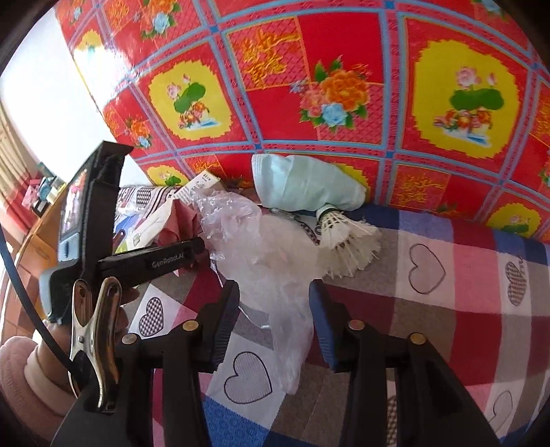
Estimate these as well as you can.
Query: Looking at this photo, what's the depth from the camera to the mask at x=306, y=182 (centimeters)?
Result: Approximately 21.0 centimeters.
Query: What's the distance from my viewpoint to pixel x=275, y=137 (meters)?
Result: Approximately 0.214 meters.
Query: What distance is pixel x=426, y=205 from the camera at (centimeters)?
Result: Approximately 20.8 centimeters.
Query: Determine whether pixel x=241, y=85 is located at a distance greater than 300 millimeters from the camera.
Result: Nope.
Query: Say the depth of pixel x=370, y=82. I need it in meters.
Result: Approximately 0.128 meters.
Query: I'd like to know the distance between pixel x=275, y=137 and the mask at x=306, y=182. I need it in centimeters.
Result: Approximately 6.1 centimeters.
